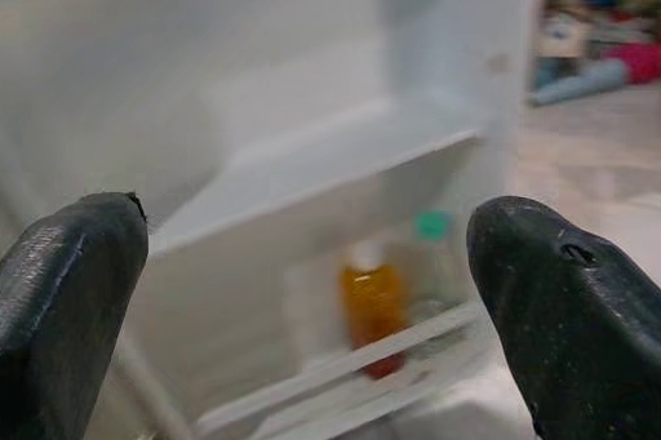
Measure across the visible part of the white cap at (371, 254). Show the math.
Actual size ≈ 3.4 cm
Endpoints: (349, 254), (384, 254)
Size in the image = 384 - 349 = 35 px
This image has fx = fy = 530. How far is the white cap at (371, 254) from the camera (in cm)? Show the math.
Distance = focal length · actual size / size in the image = 530 · 3.4 / 35 = 51.5 cm
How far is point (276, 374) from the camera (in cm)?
59.4
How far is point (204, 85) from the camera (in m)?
0.389
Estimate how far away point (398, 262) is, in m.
0.514
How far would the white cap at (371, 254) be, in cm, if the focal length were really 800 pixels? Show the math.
Distance = focal length · actual size / size in the image = 800 · 3.4 / 35 = 77.7 cm
